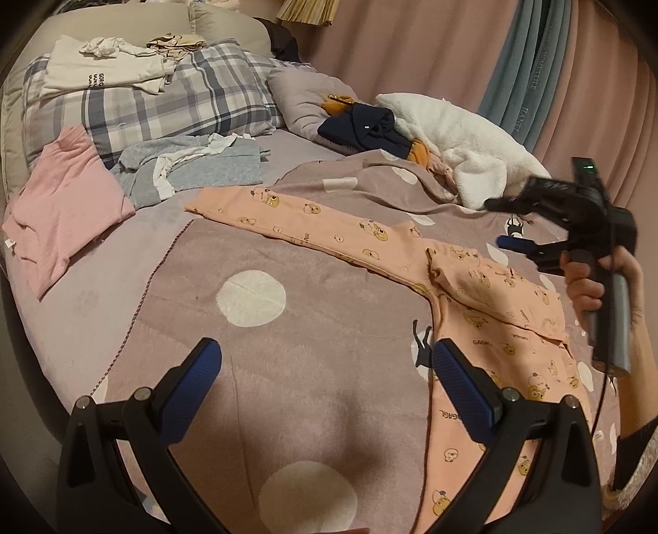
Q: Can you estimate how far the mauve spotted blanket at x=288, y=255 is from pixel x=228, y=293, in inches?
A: 3.3 inches.
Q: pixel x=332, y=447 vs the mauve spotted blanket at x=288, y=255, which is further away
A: The mauve spotted blanket at x=288, y=255.
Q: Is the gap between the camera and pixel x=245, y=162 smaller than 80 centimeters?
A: Yep.
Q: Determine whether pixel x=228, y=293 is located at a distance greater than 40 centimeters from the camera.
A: Nope.
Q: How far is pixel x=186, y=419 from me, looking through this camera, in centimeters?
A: 6.7 centimeters.
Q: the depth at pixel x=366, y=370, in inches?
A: 7.8 inches.
